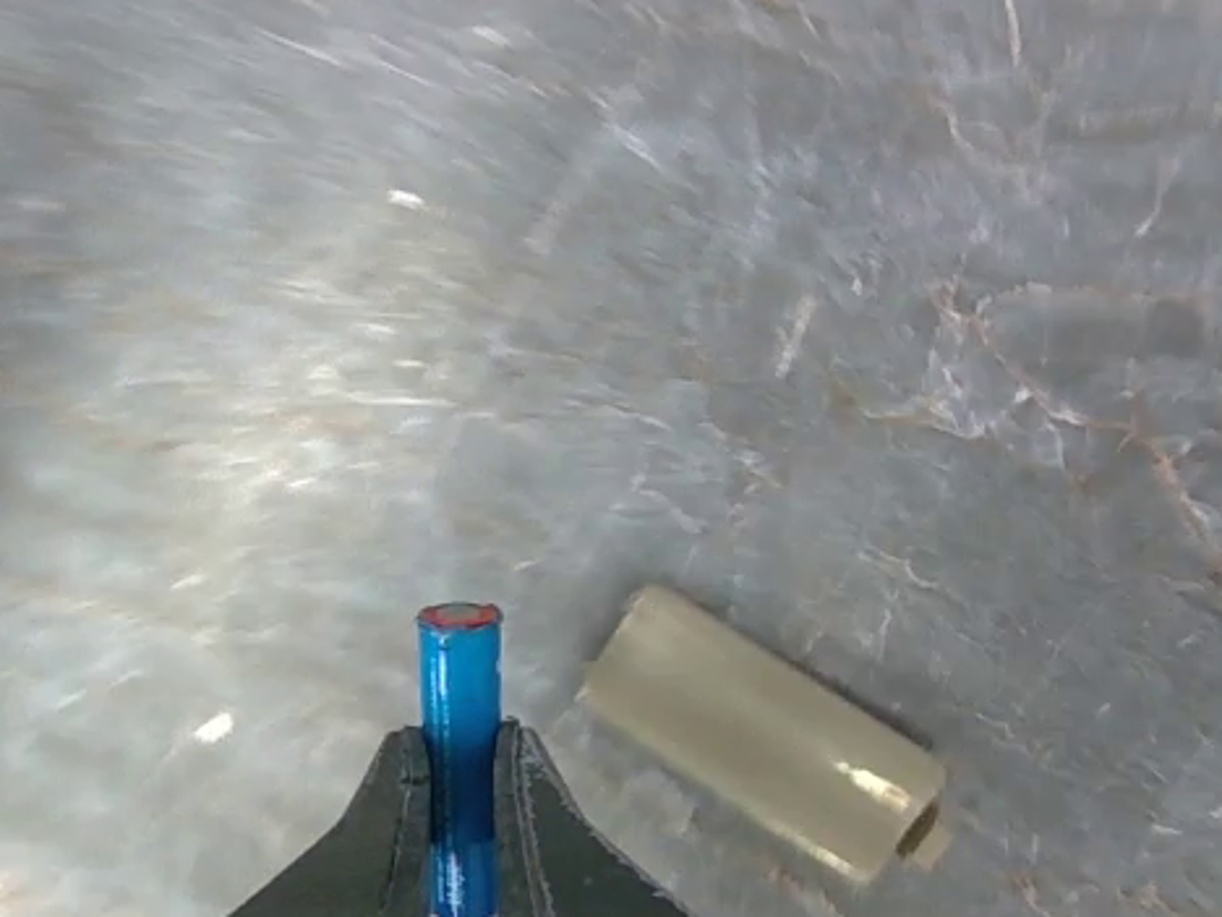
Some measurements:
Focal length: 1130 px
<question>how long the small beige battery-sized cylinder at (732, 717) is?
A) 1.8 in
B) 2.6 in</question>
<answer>B</answer>
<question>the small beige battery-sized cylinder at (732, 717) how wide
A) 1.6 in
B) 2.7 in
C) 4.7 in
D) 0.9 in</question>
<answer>D</answer>
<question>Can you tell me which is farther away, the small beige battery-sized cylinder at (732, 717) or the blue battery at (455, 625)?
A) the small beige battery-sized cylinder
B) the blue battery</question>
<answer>A</answer>
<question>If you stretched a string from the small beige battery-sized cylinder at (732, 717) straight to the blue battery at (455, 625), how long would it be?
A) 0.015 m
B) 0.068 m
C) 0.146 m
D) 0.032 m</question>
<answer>B</answer>
